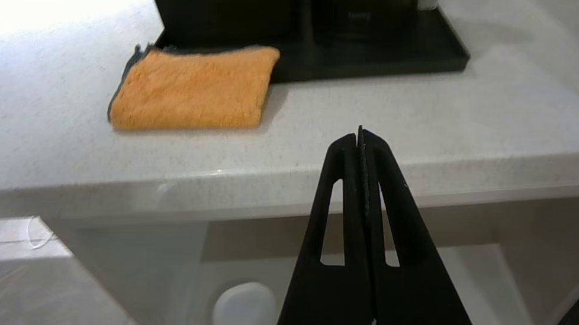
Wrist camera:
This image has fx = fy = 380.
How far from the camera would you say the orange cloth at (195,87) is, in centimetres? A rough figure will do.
approx. 37 centimetres

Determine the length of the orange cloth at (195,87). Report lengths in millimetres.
approx. 149 millimetres

